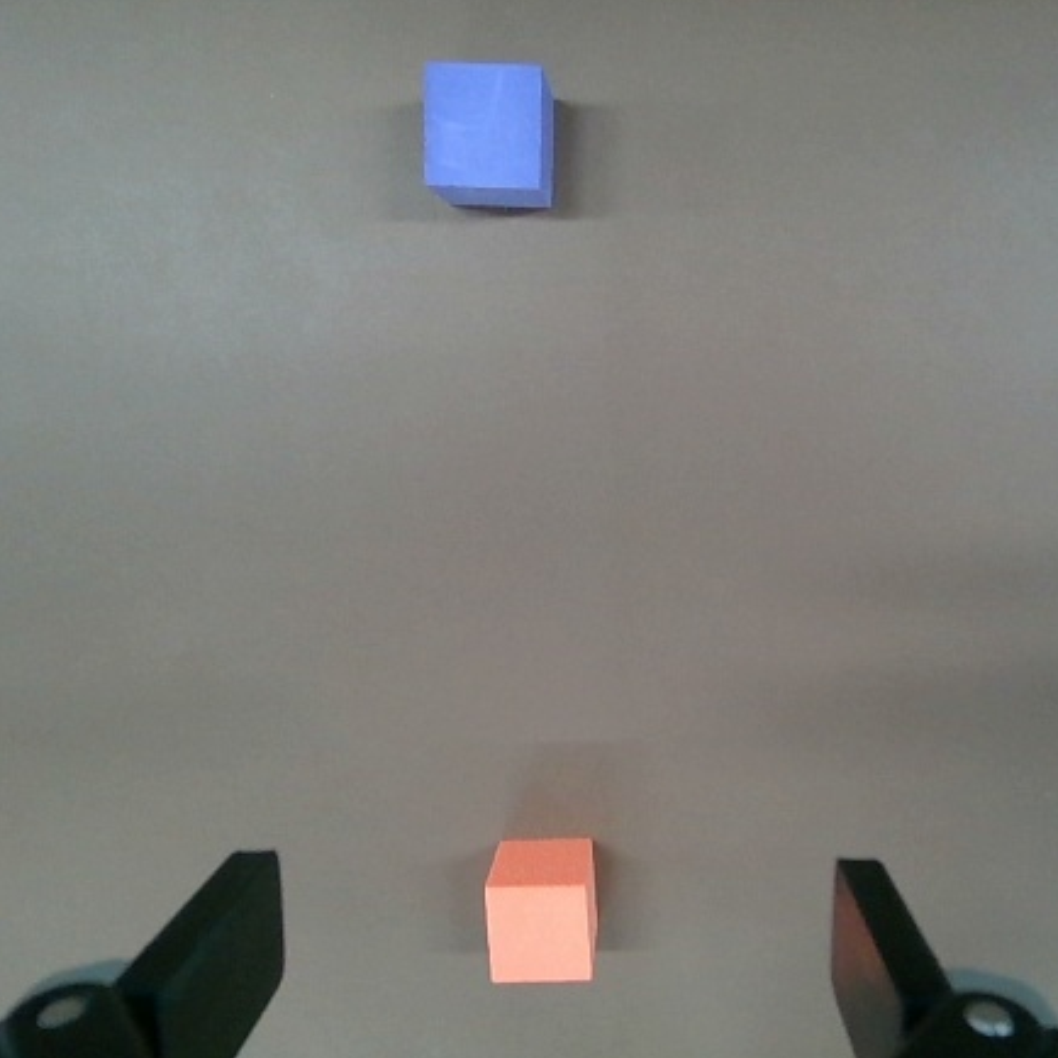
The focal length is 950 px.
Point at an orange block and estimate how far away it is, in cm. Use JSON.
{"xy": [542, 908], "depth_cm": 55.2}
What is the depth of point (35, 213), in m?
0.544
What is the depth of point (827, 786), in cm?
59.8
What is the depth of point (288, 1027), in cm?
63.3
